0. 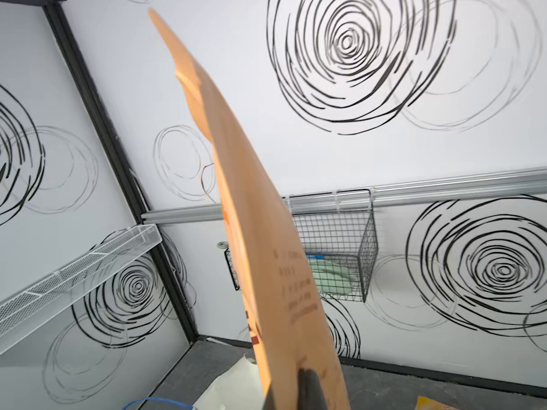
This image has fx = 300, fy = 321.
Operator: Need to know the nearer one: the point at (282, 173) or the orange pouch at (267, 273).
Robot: The orange pouch at (267, 273).
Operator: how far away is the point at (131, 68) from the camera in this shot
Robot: Approximately 76.1 centimeters.
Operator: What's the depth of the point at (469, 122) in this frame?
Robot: Approximately 48.2 centimeters.
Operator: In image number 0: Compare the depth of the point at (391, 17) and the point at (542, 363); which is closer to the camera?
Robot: The point at (391, 17).
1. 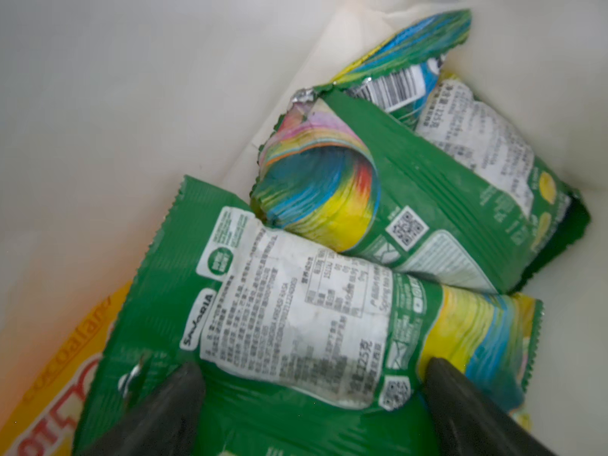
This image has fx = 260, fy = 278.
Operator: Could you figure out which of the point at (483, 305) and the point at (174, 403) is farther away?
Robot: The point at (483, 305).
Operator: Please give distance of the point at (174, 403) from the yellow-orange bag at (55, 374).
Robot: Approximately 7.4 centimeters.
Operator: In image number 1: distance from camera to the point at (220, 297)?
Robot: Approximately 8.8 centimeters.
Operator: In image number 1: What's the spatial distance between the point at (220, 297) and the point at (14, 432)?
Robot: Approximately 10.2 centimeters.
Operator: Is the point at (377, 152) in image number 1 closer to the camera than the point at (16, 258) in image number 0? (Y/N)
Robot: Y.
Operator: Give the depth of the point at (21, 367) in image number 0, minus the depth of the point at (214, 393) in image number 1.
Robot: 59.0 centimeters.
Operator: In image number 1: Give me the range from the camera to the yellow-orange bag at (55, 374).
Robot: Approximately 11.0 centimeters.
